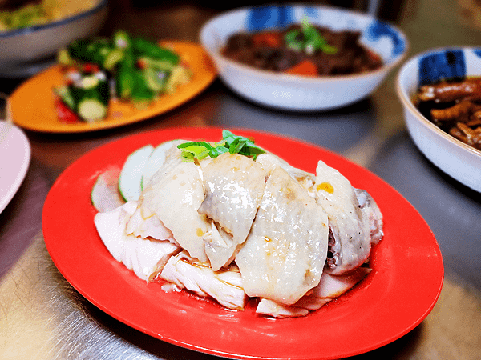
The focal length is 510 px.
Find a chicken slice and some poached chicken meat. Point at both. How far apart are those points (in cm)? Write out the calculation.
Chicken slice: at (284, 243), depth ≈ 27.3 cm
Poached chicken meat: at (246, 232), depth ≈ 27.2 cm
Gap in the image plane ≈ 2.1 cm
Depth gap = 27.3 − 27.2 = 0.1 cm
Total distance = √(gap in the image plane² + depth gap²) = √(2.1² + 0.1²) = 2.1 cm
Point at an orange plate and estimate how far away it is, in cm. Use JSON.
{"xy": [120, 114], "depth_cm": 44.2}
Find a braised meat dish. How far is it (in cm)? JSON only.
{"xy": [304, 50], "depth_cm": 48.1}
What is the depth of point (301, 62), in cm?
45.9
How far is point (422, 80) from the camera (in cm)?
41.8
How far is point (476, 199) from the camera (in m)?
0.36
